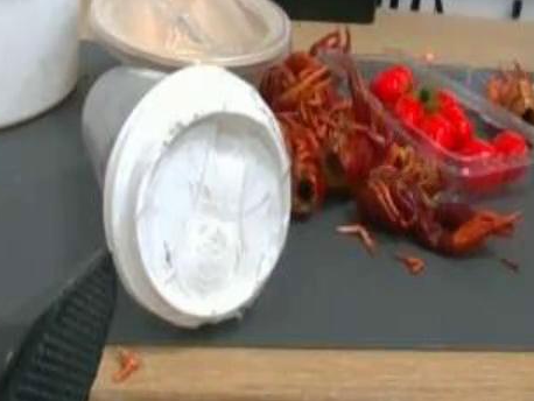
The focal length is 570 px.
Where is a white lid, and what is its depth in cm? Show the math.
Pixel: (197, 168)
Opposite edges: (104, 197), (288, 197)
Size in the image = 288 - 104 = 184 px
Physical size ≈ 8.7 cm
Depth = focal length · physical size / size in the image = 570 · 8.7 / 184 = 27.0 cm
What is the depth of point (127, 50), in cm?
38.9
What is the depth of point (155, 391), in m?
0.26
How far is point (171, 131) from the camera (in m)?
0.27
